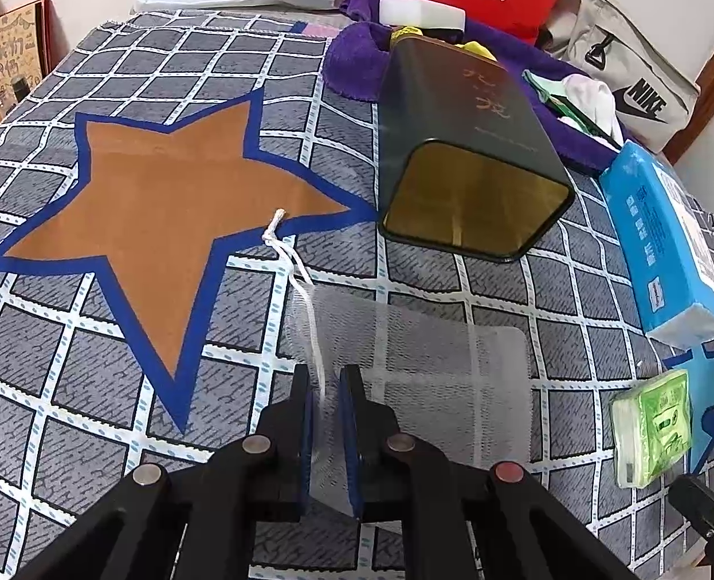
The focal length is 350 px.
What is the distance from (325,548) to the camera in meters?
0.097

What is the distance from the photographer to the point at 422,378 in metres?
0.135

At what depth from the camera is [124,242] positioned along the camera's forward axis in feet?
0.425

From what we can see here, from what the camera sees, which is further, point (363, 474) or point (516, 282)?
point (516, 282)

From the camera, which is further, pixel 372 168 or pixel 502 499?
pixel 372 168

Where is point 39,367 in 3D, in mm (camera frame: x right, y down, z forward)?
(-124, 32, 94)

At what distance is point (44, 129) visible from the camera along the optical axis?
14.0 centimetres

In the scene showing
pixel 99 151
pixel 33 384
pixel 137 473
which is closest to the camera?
pixel 137 473

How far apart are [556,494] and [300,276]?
0.510ft

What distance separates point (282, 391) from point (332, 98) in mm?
182

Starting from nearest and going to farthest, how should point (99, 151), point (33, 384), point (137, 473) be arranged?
1. point (137, 473)
2. point (33, 384)
3. point (99, 151)

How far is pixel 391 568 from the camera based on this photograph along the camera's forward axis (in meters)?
0.097

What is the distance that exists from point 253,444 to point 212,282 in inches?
3.01

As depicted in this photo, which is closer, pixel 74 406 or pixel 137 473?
pixel 137 473

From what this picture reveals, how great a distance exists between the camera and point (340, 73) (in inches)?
7.80

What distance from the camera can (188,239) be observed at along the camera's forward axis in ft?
0.452

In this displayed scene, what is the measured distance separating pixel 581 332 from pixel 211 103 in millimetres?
259

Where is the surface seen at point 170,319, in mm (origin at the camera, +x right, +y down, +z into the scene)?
(-71, 11, 121)

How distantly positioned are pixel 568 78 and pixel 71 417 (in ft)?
1.713

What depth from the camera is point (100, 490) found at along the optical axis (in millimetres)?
83

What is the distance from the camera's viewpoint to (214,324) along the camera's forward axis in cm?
12.5

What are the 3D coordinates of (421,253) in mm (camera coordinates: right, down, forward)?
(31, -17, 165)

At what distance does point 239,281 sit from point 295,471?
0.085 meters
